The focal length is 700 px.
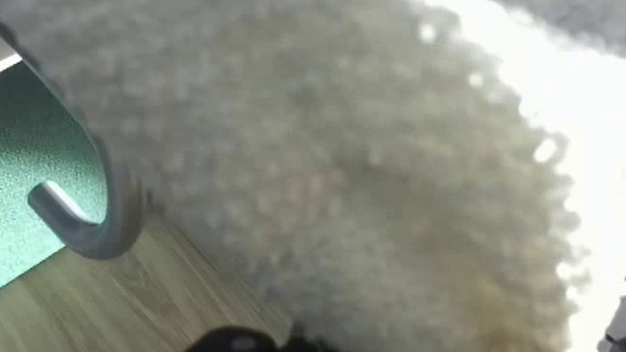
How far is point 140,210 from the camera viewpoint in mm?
330

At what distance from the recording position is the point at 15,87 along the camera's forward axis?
64.2cm

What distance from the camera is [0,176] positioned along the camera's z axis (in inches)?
26.45

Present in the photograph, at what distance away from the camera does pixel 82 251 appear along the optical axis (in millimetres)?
353

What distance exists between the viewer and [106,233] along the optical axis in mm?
337
